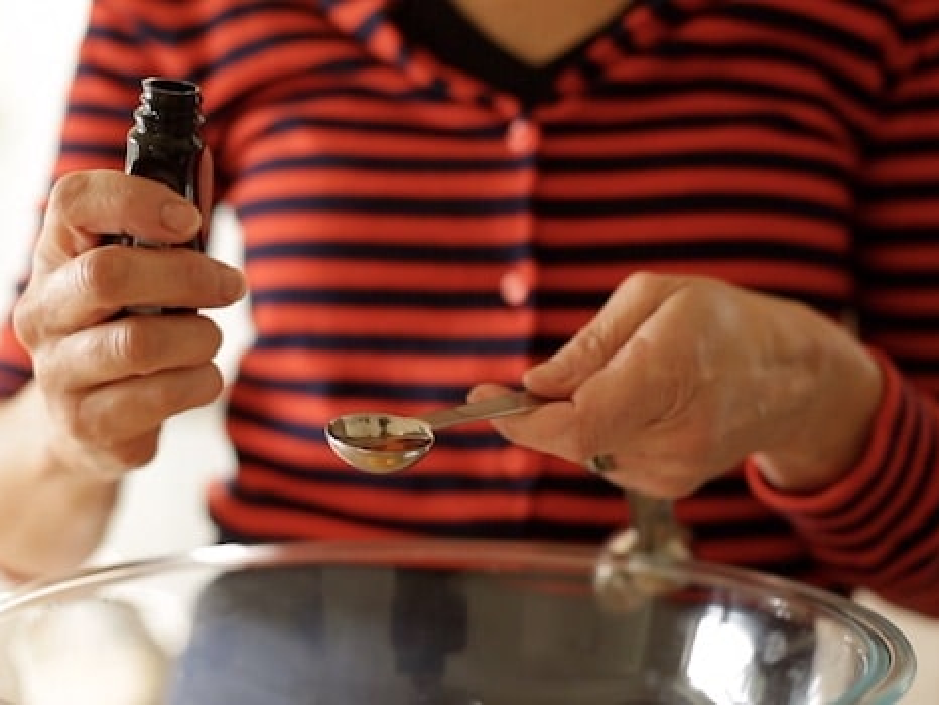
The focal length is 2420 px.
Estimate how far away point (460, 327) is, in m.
1.301
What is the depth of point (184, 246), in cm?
94.5
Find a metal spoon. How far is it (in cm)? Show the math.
Location: (408, 432)
Opposite edges: (333, 452), (543, 399)
Span in the image = √((543 − 333)² + (452 − 399)²) = 217 px
Actual span ≈ 8.7 cm
Depth = focal length × actual span / span in the image = 2420 × 8.7 / 217 = 97.0 cm
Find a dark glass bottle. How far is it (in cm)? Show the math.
Location: (166, 154)
Opposite edges: (156, 313), (172, 79)
Span in the image = √((172 − 156)² + (313 − 79)²) = 235 px
Actual span ≈ 8.9 cm
Depth = focal length × actual span / span in the image = 2420 × 8.9 / 235 = 91.7 cm
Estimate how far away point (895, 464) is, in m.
1.217
